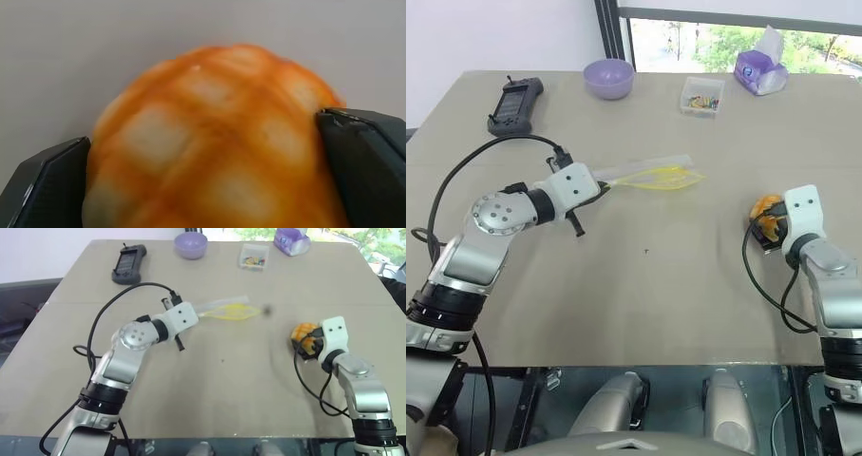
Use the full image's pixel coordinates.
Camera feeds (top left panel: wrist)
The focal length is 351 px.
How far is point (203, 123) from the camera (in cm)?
7.7
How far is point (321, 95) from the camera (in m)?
0.096
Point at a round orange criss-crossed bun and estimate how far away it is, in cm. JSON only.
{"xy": [212, 182], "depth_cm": 7.1}
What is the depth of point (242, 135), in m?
0.076
